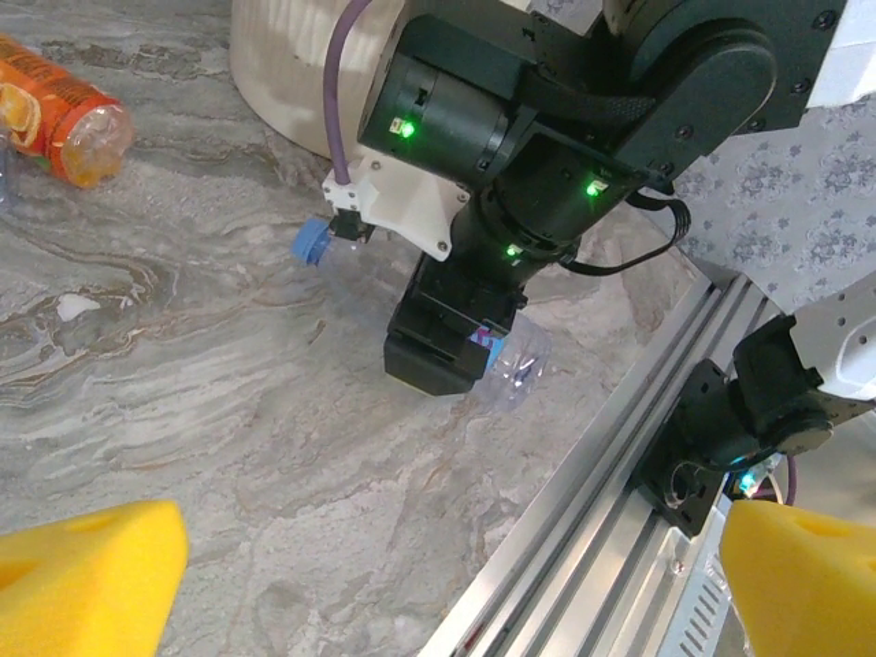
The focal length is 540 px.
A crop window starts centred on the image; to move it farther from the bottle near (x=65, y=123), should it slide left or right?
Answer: right
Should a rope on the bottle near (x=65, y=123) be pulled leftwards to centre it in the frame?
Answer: no
